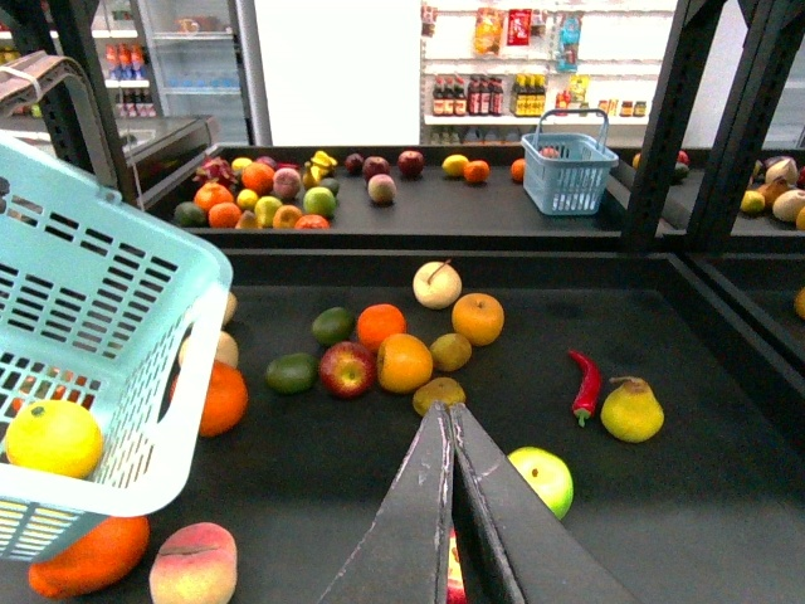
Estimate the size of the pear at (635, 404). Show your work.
Physical size ≈ 8.1 cm
Edge pixels: (623, 440), (644, 380)
Apparent size = sqrt((644 - 623)^2 + (440 - 380)^2) = 64 px
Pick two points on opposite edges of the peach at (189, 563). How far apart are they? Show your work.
Physical size ≈ 7.0 cm
Edge pixels: (154, 563), (237, 563)
Apparent size = 237 - 154 = 83 px
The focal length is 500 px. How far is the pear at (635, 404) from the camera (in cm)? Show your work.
Distance = focal length * physical size / apparent size = 500 * 8.1 / 64 = 63.3 cm
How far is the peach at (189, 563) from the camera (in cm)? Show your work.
Distance = focal length * physical size / apparent size = 500 * 7.0 / 83 = 42.2 cm
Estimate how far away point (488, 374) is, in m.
0.757
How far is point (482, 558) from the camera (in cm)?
7.2
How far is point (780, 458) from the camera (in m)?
0.617
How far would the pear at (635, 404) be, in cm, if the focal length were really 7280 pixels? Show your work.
Distance = focal length * physical size / apparent size = 7280 * 8.1 / 64 = 921.4 cm
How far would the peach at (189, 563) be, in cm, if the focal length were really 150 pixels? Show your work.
Distance = focal length * physical size / apparent size = 150 * 7.0 / 83 = 12.7 cm
